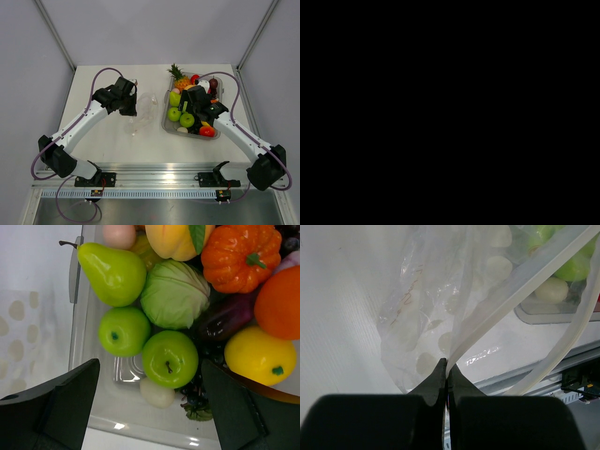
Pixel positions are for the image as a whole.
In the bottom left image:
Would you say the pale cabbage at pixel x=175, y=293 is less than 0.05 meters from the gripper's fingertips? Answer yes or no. no
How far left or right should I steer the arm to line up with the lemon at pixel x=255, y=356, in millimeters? Probably 123 millimeters right.
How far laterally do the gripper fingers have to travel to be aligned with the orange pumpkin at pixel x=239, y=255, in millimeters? About 89 millimeters right.
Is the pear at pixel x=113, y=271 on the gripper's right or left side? Left for the pear at pixel x=113, y=271.
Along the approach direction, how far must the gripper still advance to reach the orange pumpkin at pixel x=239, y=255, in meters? The orange pumpkin at pixel x=239, y=255 is 0.099 meters ahead.
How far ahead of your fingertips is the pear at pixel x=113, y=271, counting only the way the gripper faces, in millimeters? Approx. 113 millimeters.
